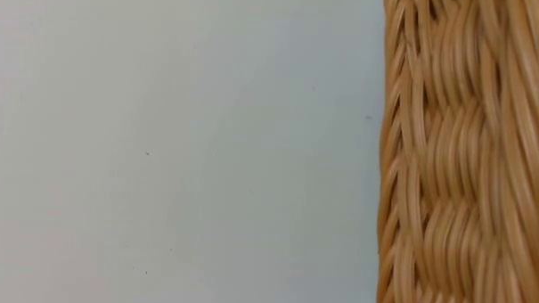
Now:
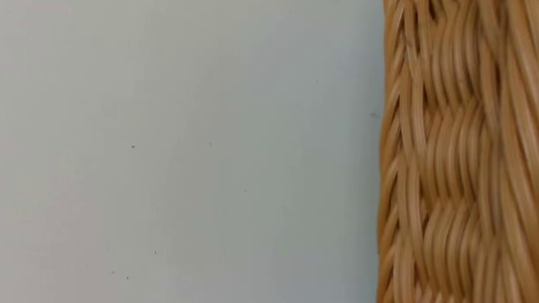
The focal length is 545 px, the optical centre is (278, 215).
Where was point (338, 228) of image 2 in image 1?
[319, 218]
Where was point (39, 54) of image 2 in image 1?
[36, 67]
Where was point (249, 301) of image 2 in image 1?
[237, 287]
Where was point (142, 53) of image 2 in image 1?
[129, 62]
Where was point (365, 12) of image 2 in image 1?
[337, 18]
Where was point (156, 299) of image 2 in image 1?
[150, 286]
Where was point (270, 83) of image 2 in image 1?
[249, 86]
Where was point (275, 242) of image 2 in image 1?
[260, 232]
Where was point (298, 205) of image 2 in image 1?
[280, 197]
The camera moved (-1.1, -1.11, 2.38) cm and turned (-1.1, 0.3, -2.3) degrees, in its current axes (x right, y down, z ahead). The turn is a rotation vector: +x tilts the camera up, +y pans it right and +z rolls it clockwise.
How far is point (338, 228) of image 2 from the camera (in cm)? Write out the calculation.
In image 1: (319, 218)
Lens distortion: small
Without the rotation = (319, 218) rotated by (1.1, -0.3, 2.3) degrees = (316, 209)
Shift in x = 316 - 338 = -22 px
Pixels from centre = 316 - 278 = 38 px
Depth = (focal length * move right - pixels from centre * move ahead) / shift = (545 * (-1.1) - 38 * 2.38) / (-22) = (-599.5 - 90.44) / (-22) = -689.94 / (-22) = 31.4 cm
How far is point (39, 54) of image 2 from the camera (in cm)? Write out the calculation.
In image 1: (36, 67)
Lens distortion: small
Without the rotation = (36, 67) rotated by (1.1, -0.3, 2.3) degrees = (38, 46)
Shift in y = 46 - 54 = -8 px, too small to triangulate
Estimated depth: about 24.2 cm
